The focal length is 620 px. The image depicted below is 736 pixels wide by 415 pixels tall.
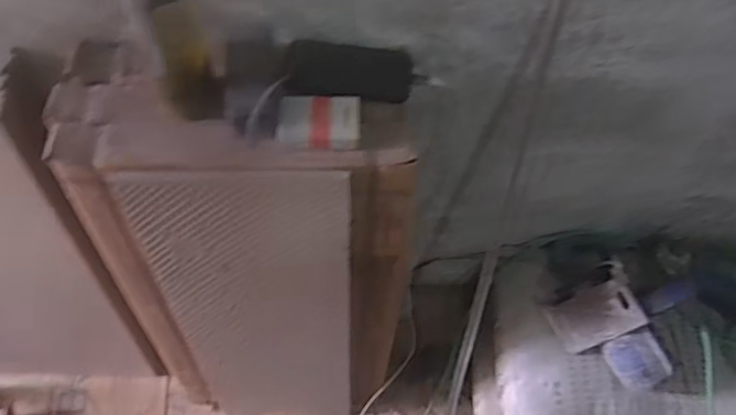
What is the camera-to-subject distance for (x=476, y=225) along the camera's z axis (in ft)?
3.610

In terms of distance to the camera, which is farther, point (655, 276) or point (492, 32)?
point (655, 276)

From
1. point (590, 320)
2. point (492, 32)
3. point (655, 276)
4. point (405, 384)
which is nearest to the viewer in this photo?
point (492, 32)

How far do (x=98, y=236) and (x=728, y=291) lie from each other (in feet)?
3.287

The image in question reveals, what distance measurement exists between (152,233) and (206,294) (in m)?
0.159

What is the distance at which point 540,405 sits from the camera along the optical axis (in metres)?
1.052

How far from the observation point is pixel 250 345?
1001 mm

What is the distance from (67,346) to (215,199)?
776 mm

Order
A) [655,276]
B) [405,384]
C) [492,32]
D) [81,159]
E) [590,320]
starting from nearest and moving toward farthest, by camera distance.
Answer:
[81,159]
[492,32]
[590,320]
[655,276]
[405,384]

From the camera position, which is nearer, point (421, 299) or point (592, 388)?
point (592, 388)

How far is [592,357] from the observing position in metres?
1.068

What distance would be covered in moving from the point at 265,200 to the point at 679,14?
51.4 cm

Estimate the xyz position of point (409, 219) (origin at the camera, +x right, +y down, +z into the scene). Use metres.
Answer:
(0.050, 0.015, 0.766)

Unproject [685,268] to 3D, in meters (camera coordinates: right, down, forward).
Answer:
(0.548, 0.105, 1.108)

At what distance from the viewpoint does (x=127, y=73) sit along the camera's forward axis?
717mm

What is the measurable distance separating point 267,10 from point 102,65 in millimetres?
212

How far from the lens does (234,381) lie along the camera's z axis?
1.103m

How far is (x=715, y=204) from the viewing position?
1.073m

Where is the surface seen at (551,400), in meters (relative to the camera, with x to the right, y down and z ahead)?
(0.304, 0.320, 1.055)

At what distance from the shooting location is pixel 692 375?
1059 mm

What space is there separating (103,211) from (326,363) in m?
0.475

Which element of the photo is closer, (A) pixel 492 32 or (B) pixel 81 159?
(B) pixel 81 159

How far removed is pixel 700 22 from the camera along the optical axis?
2.404ft
